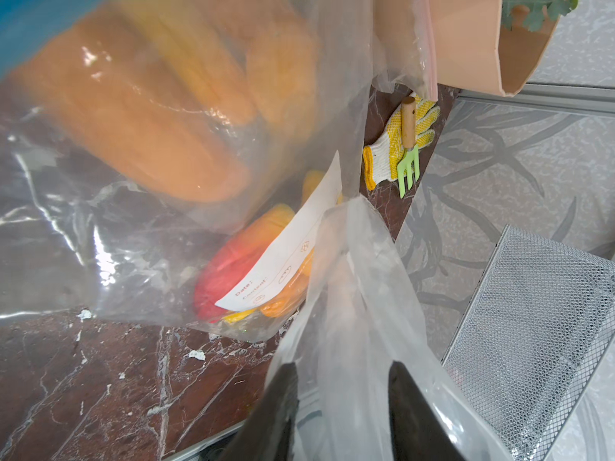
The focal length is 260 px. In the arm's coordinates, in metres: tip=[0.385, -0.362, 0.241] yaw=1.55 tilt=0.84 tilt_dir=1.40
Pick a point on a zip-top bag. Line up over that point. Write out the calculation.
Zip-top bag: at (53, 199)
Spot straight below the gripper: (147, 190)
Offset right in the image ~ -0.054 m
Offset up in the image ~ 0.011 m (as if seen from straight overhead; perspective puts the point's pixel below the landing spot)
Image right, in the arm's axes = (cos(yaw), sin(yaw)) = (cos(1.55), sin(1.55)) = (0.021, 1.000)
Image up, in the arm's axes = (-sin(yaw), cos(yaw)) = (-1.000, 0.021)
Move = offset right * image right + offset up * image up = -0.054 * (0.021, 1.000) + 0.011 * (-1.000, 0.021) = (-0.012, -0.054) m
Target = tip + move = (0.385, -0.362) + (-0.012, -0.054) = (0.373, -0.416) m
Distance to move = sqrt((-0.012)**2 + (-0.054)**2) = 0.055 m
Already lined up (within 0.02 m)? 0.055 >= 0.02, so no
